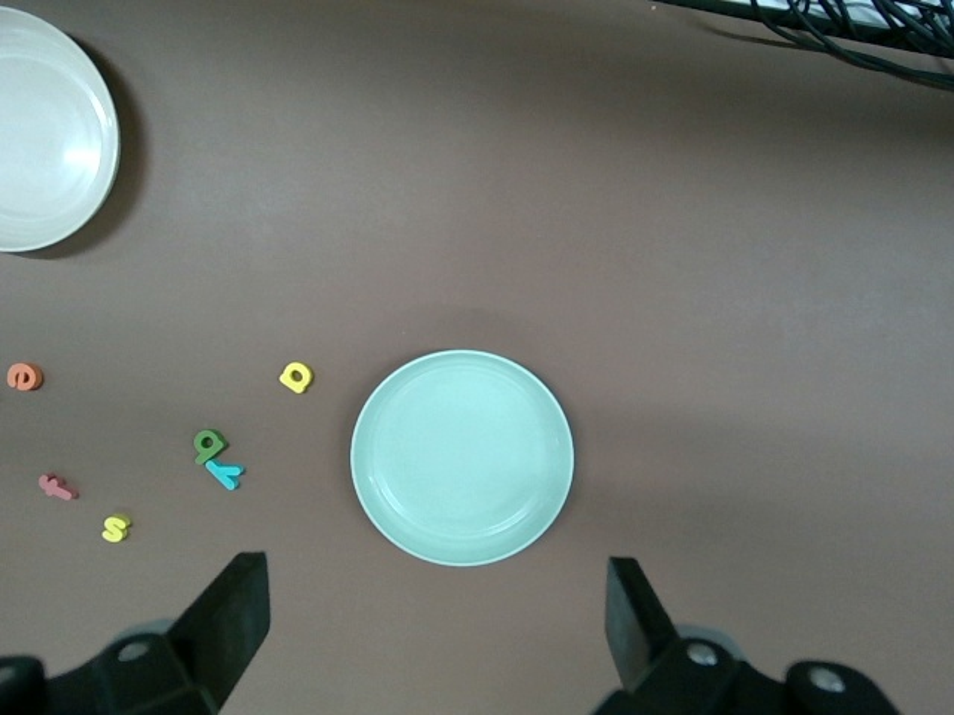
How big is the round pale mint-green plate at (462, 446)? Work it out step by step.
Real size ≈ 20.1 cm
Opposite edges: (351, 458), (573, 458)
Size in pixels = 573 − 351 = 222 px
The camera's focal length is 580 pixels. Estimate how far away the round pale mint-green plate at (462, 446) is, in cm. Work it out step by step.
Depth = focal length × real size ÷ size in pixels = 580 × 20.1 ÷ 222 = 52.5 cm
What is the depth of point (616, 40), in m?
0.498
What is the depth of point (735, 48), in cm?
49.8
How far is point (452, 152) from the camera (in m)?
0.509
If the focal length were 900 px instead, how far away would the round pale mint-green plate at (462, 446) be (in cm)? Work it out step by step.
Depth = focal length × real size ÷ size in pixels = 900 × 20.1 ÷ 222 = 81.5 cm
